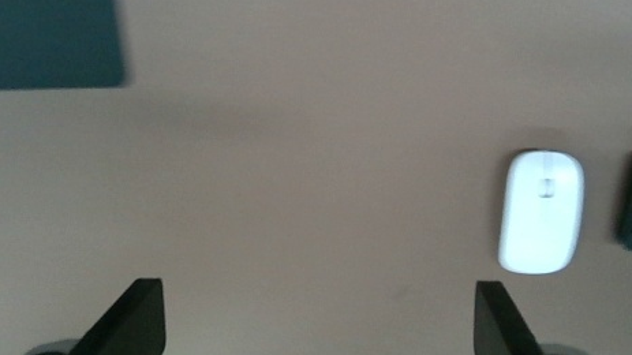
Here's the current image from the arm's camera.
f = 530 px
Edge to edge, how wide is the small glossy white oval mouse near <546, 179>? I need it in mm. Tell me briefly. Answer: Just about 62mm.
